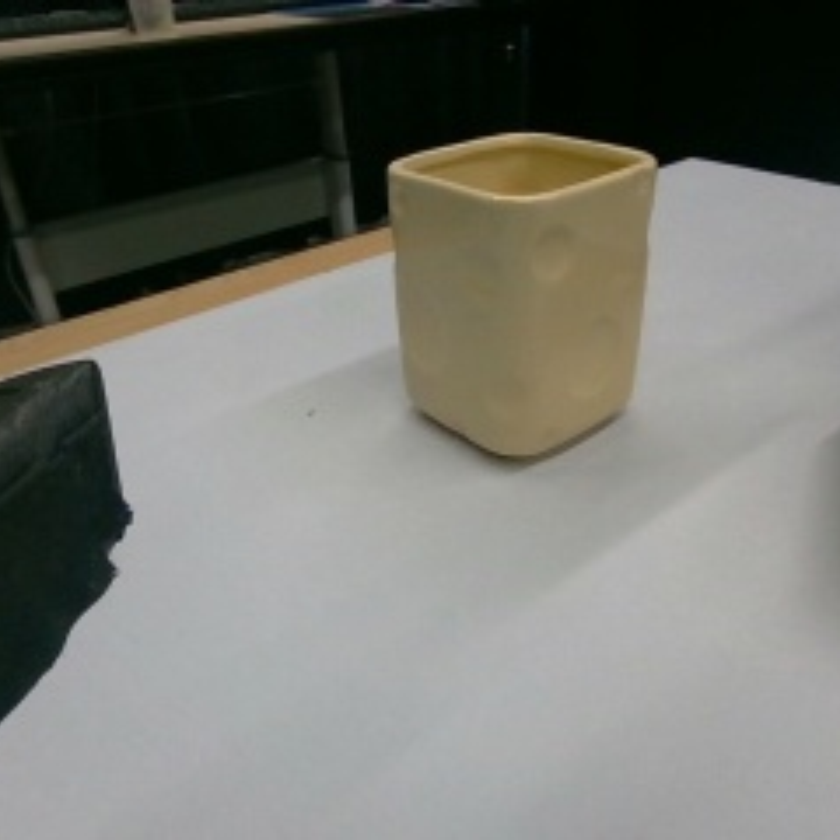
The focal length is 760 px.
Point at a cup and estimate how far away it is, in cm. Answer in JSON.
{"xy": [523, 208], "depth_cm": 24.8}
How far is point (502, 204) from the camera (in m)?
0.248
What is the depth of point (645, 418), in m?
0.334
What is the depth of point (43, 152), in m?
1.653
